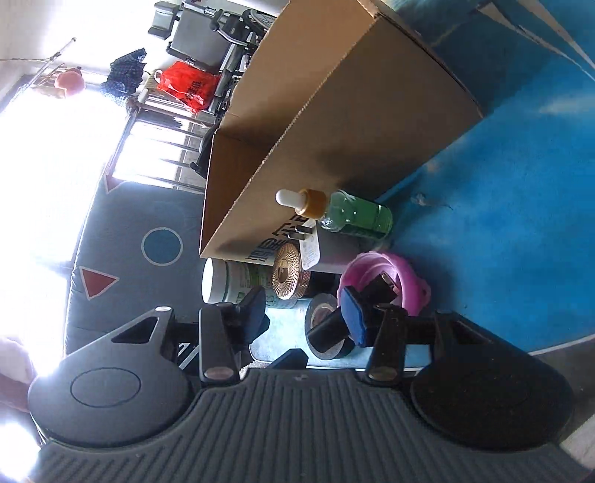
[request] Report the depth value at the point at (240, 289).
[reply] 29.4 centimetres.
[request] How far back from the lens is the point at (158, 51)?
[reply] 156.1 centimetres.
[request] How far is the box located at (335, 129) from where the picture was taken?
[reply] 16.7 centimetres.
